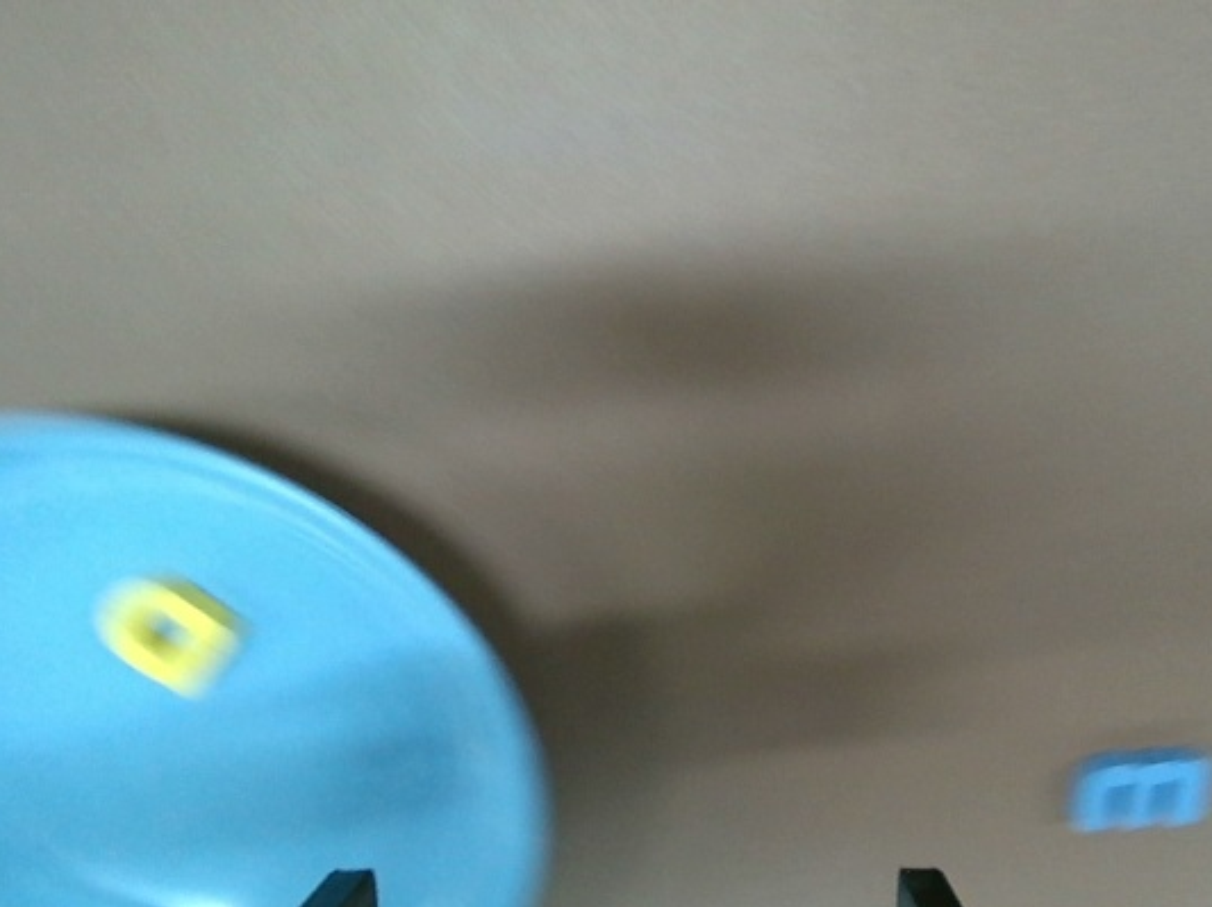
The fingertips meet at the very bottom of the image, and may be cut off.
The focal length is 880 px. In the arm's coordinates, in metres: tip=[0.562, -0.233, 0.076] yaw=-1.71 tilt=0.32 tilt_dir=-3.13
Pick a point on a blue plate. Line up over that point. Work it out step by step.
Blue plate: pixel (226, 703)
Spot straight below the gripper: (641, 670)
Error right in the picture ≈ -0.106 m
Error up in the picture ≈ 0.001 m
Picture right, in the arm's axes = (cos(yaw), sin(yaw)) = (cos(-1.71), sin(-1.71)) = (-0.139, -0.990)
Picture up, in the arm's axes = (-sin(yaw), cos(yaw)) = (0.990, -0.139)
Move = error right * picture right + error up * picture up = -0.106 * (-0.139, -0.990) + 0.001 * (0.990, -0.139) = (0.016, 0.105) m
New position = tip + move = (0.562, -0.233) + (0.016, 0.105) = (0.578, -0.128) m
Length of the move = sqrt(0.016^2 + 0.105^2) = 0.106 m
Lined up before moving (within 0.02 m)? 0.106 >= 0.02, so no
